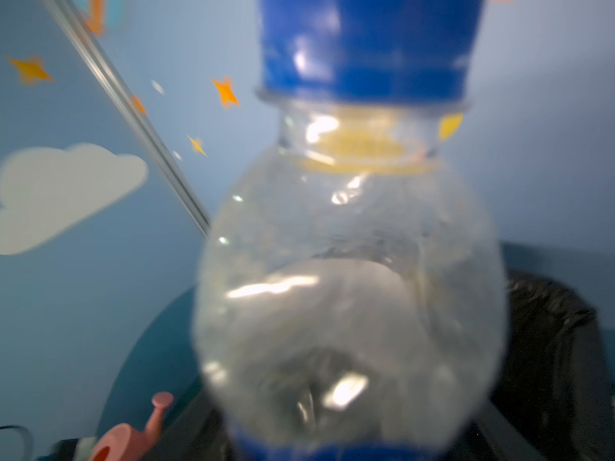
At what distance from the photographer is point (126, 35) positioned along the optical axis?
51.0 centimetres

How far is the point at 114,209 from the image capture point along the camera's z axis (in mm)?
650

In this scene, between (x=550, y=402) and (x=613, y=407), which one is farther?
(x=550, y=402)

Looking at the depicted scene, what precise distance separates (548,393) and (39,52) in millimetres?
914

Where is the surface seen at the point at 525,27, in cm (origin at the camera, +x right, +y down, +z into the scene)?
(20.1, -17.4, 21.1)

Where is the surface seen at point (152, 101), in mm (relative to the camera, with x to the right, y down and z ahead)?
(-348, -274, 596)

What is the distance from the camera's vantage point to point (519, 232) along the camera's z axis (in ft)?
1.07

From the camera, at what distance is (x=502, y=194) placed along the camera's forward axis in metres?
0.31

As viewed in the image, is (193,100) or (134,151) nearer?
(193,100)

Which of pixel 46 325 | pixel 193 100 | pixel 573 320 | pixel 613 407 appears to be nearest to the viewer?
pixel 613 407

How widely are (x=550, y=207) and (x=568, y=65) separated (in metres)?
0.15

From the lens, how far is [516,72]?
23.2cm

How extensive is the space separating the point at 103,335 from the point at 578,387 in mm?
848

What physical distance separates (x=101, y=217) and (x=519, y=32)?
80.2 cm

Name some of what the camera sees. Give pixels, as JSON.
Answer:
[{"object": "bottle", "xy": [350, 299]}]

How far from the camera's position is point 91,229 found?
2.052 feet

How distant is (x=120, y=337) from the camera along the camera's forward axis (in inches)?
27.56

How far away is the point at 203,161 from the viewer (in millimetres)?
632
